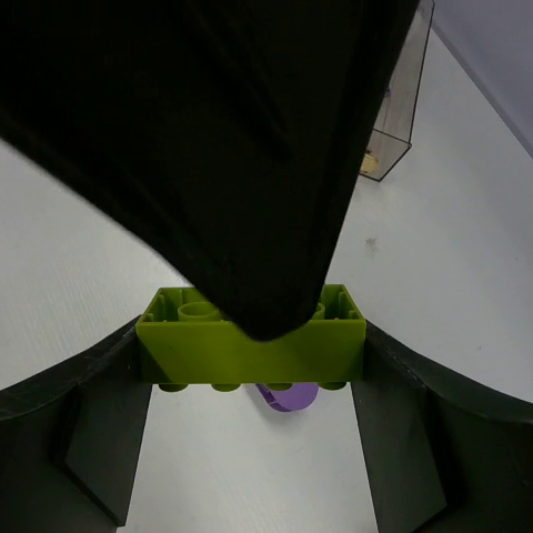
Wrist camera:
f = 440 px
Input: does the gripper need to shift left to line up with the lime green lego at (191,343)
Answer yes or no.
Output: Yes.
